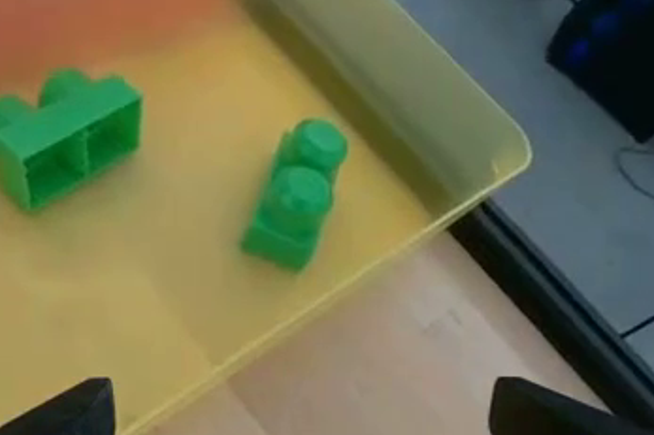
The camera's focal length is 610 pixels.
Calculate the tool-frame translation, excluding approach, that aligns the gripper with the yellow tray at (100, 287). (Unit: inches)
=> 2.7 inches to the left, 1.1 inches down.
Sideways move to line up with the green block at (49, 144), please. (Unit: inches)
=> 3.4 inches to the left.
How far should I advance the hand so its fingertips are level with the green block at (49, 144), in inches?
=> 5.6 inches.
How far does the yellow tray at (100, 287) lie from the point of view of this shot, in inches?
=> 9.8 inches.
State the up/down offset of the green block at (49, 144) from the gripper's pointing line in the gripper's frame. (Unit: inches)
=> 1.1 inches up.
